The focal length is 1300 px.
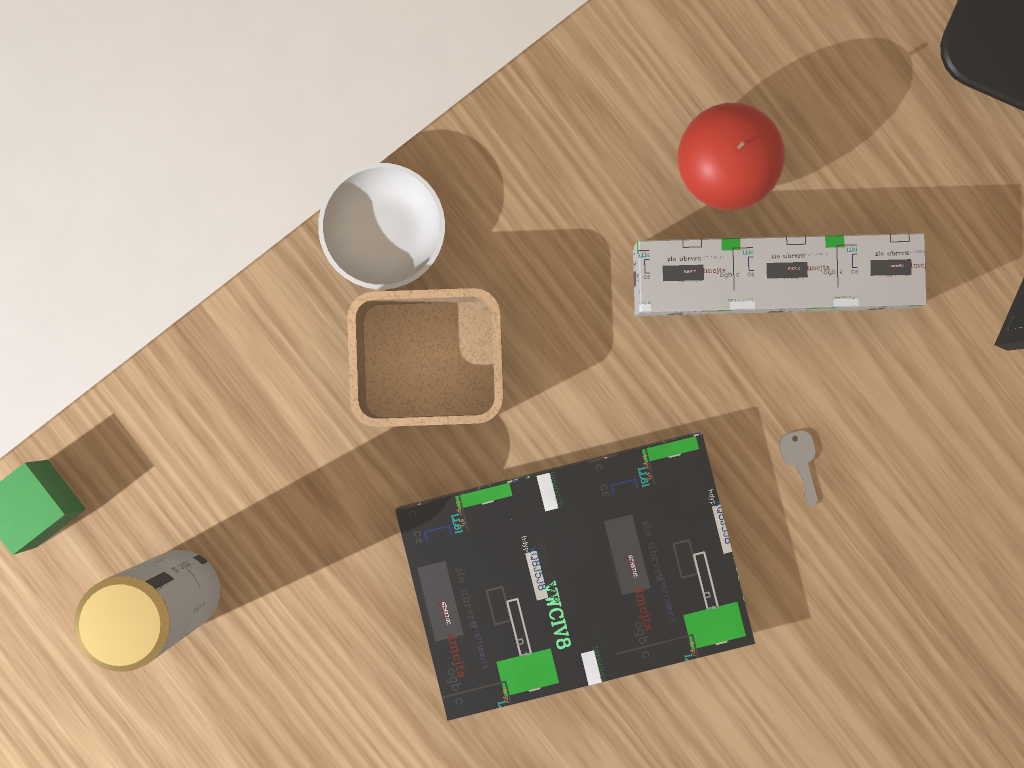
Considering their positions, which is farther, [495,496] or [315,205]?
[315,205]

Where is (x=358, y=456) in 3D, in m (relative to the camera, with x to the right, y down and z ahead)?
(-0.101, 0.048, 0.851)

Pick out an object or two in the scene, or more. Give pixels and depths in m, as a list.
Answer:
- tray (425, 357): 0.849 m
- bowl (381, 226): 0.849 m

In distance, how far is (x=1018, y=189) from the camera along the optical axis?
85.3 cm

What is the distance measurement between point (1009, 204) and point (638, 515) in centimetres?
32.0

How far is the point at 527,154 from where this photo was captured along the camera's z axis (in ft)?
2.799

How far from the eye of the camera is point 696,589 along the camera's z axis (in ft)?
2.711

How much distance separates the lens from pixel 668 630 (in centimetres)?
82.6

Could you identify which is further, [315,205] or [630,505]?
[315,205]

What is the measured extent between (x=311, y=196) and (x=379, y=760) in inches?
38.39

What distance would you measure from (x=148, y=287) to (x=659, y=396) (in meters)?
1.007

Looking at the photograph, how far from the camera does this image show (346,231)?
2.778ft

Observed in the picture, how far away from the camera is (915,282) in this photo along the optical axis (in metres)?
0.813

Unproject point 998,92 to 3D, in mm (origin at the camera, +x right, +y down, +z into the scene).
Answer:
(317, -190, 844)

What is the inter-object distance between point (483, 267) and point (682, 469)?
0.606 feet

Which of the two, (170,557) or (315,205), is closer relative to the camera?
(170,557)

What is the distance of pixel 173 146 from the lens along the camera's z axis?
5.497ft

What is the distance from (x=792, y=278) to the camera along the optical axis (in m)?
0.813
